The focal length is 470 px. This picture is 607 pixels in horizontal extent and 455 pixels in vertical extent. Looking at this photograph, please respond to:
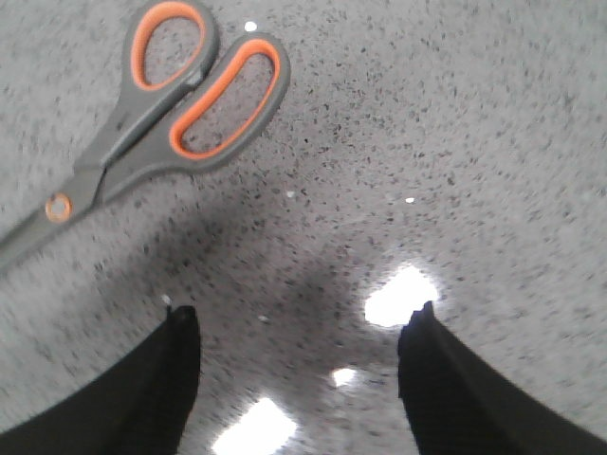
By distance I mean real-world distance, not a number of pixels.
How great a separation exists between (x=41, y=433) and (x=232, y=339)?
0.148m

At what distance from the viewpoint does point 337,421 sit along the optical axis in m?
0.205

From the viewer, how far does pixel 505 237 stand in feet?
0.714

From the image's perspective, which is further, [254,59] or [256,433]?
[254,59]

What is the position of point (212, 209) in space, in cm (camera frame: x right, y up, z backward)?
(-4.2, -0.1, -21.6)

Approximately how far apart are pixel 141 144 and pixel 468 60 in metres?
0.159

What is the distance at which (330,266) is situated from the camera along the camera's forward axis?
0.213m

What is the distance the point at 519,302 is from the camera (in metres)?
0.214

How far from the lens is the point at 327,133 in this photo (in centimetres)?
22.2

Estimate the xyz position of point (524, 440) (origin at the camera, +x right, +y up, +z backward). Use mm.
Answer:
(31, -33, -66)

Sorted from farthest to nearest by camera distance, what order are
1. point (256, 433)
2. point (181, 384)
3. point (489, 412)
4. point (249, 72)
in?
point (249, 72) → point (256, 433) → point (181, 384) → point (489, 412)

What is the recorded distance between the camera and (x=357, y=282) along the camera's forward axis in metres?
0.213

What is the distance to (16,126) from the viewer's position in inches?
8.58

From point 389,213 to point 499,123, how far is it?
69mm

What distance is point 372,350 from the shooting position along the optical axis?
209mm

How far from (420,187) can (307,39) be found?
0.090 meters

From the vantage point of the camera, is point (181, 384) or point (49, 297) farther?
point (49, 297)

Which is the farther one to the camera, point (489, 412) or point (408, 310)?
point (408, 310)

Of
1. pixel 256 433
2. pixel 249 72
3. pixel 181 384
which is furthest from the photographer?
pixel 249 72

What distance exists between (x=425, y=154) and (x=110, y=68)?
0.508 ft

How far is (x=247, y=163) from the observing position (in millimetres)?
219

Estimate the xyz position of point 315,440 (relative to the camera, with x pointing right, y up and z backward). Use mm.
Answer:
(5, -100, -204)

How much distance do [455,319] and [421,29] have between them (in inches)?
5.47
